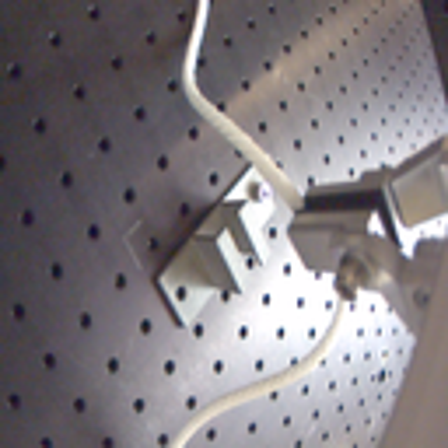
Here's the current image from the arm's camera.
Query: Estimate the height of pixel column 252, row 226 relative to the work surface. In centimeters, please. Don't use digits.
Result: three centimetres
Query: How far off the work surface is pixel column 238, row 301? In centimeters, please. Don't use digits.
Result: zero centimetres
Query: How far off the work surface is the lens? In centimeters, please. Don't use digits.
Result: eighteen centimetres
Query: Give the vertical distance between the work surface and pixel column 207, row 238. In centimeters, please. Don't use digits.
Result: two centimetres
